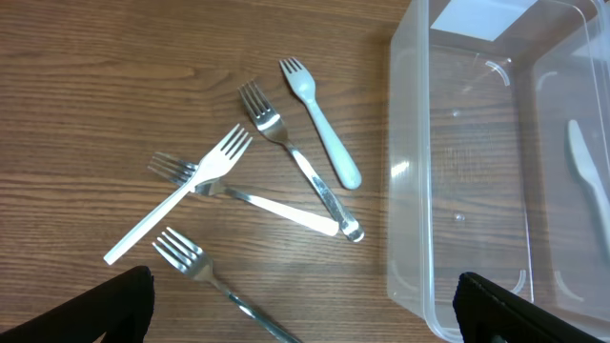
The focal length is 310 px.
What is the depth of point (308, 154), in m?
0.321
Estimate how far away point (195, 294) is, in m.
0.275
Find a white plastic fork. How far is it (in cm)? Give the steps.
Location: (297, 75)
Endpoints: (289, 58), (357, 187)
Size in the image = √((357 − 289)² + (187 − 58)²) = 146 px
Physical size ≈ 15.8 cm
Distance from the camera = focal length × physical size ÷ size in the image = 310 × 15.8 ÷ 146 = 33.5 cm
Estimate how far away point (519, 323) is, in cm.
6.8
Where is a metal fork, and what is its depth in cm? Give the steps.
Location: (265, 117)
Endpoints: (241, 86), (360, 240)
Size in the image = √((360 − 241)² + (240 − 86)²) = 195 px
Physical size ≈ 20.1 cm
Distance from the camera = focal length × physical size ÷ size in the image = 310 × 20.1 ÷ 195 = 32.0 cm
